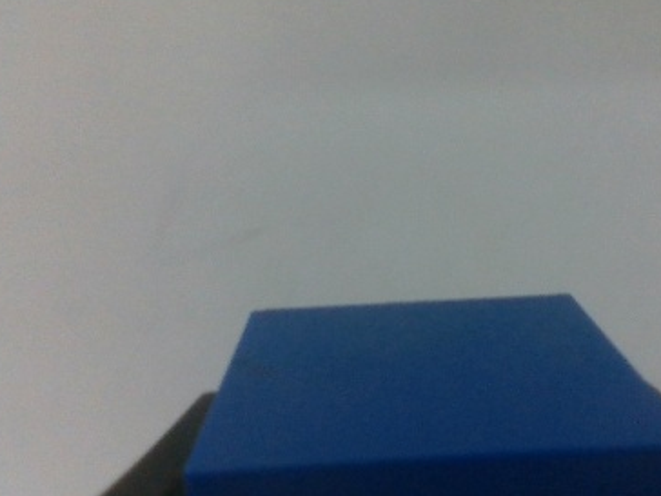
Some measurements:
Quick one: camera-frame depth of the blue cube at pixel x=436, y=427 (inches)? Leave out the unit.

3.6

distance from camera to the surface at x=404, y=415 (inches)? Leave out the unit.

3.8

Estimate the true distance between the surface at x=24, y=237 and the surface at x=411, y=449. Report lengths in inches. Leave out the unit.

6.3

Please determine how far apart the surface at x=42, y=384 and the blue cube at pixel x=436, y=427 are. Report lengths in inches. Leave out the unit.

6.5

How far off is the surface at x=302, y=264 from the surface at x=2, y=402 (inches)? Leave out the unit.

3.5

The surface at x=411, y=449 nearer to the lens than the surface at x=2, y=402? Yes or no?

Yes

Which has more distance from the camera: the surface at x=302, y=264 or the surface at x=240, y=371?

surface at x=302, y=264

